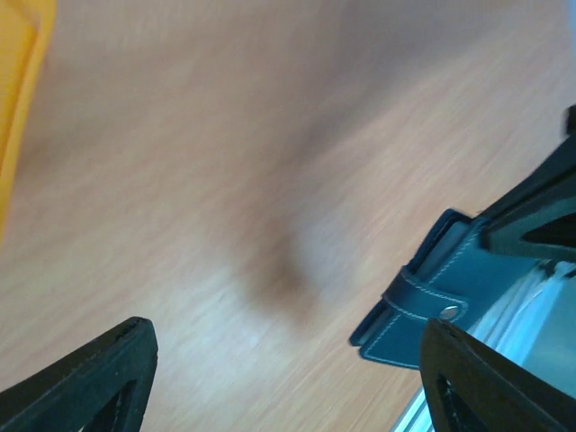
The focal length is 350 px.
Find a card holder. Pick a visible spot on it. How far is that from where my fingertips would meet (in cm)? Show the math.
Where the fingertips would meet: at (287, 338), depth ≈ 9.5 cm
Card holder: at (453, 281), depth ≈ 18.4 cm
Ahead = object depth − fingertip depth = 18.4 − 9.5 = 8.9 cm
Right of the fingertips ≈ 8.7 cm
Down from the fingertips ≈ 0.2 cm
Distance = √(ahead² + right² + down²) = √(8.9² + 8.7² + 0.2²) = 12.4 cm
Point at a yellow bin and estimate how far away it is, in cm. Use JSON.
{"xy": [27, 20], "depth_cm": 17.3}
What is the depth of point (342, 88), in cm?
29.5
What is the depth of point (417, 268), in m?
0.190
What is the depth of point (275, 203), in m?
0.256
